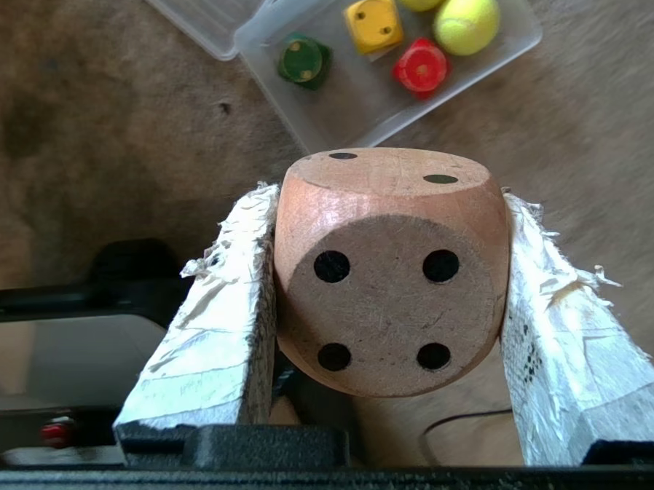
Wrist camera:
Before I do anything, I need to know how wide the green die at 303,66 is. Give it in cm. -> 5.5
